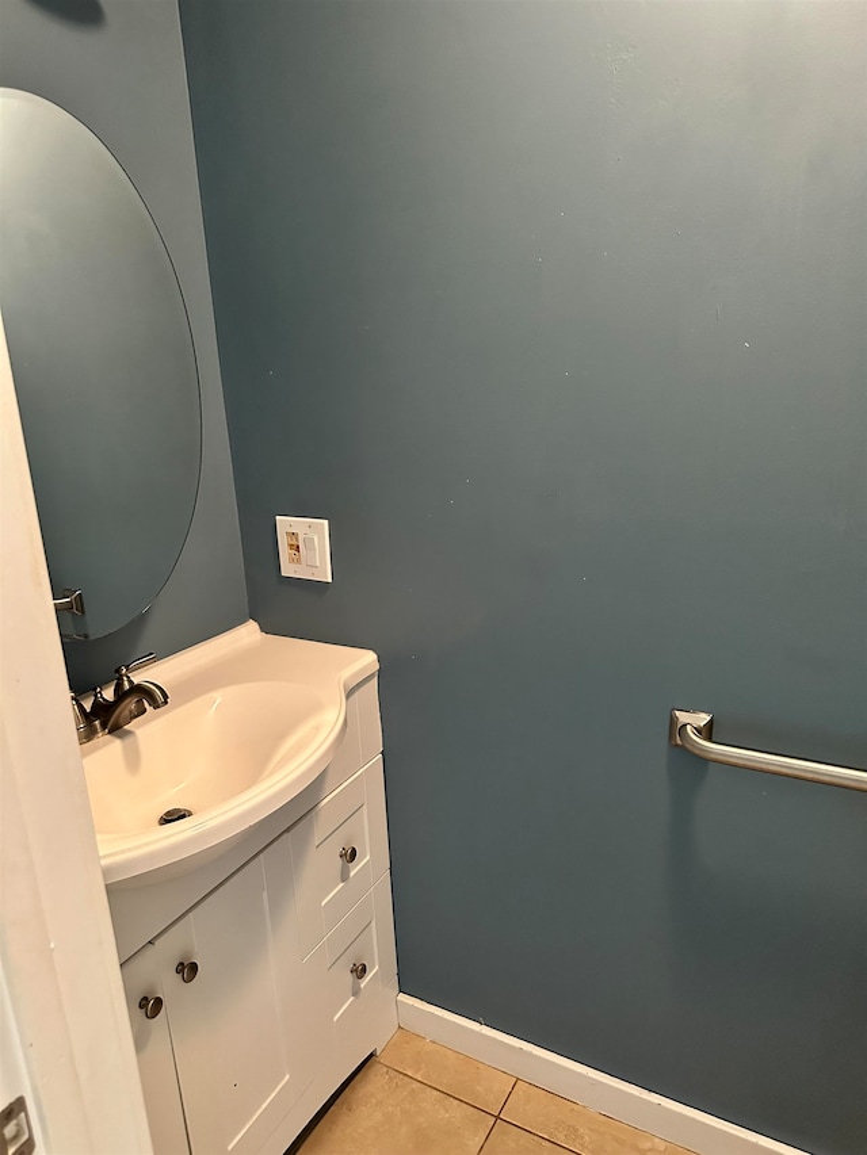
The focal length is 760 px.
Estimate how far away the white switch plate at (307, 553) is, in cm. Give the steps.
Opposite edges: (302, 517), (302, 580)
Actual size ≈ 12.4 cm
Apparent size = 580 - 517 = 63 px
Depth = focal length · actual size / apparent size = 760 · 12.4 / 63 = 149.6 cm
